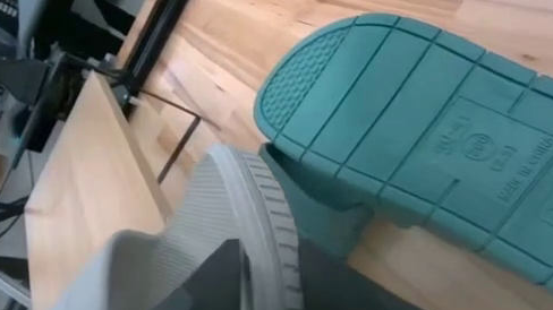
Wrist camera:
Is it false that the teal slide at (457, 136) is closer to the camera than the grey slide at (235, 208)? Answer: yes
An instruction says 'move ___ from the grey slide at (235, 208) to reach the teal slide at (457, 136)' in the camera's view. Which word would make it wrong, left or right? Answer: left
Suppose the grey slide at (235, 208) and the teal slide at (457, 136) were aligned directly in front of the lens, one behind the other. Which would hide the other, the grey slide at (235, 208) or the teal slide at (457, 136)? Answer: the grey slide
